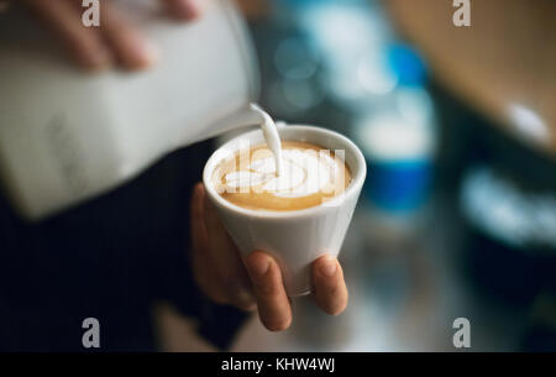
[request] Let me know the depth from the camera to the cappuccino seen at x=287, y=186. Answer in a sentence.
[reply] From the viewpoint of this photo, the cappuccino seen at x=287, y=186 is 0.365 metres away.
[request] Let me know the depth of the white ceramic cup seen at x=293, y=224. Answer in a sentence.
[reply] From the viewpoint of this photo, the white ceramic cup seen at x=293, y=224 is 0.345 metres away.
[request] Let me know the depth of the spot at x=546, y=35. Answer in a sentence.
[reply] From the viewpoint of this photo, the spot at x=546, y=35 is 0.432 metres away.
